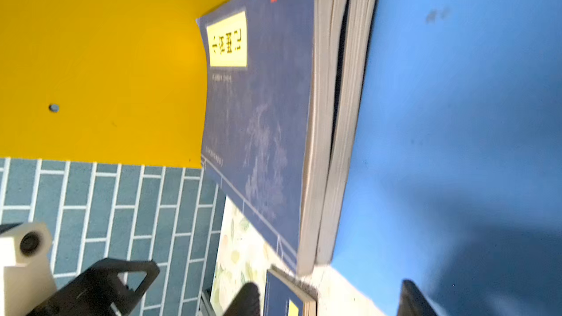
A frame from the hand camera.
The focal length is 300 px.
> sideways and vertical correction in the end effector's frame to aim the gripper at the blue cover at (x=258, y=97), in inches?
1.4 left and 0.8 up
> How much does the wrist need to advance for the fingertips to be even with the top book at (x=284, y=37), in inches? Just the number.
3.4
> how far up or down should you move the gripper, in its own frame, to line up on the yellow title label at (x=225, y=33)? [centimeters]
4.5 up
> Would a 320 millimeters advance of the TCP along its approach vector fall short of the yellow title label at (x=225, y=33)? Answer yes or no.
No
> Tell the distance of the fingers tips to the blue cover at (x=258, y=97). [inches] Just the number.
4.4
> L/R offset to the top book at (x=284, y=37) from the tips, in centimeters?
1.6 left
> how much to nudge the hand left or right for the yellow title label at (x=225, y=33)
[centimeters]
6.9 left
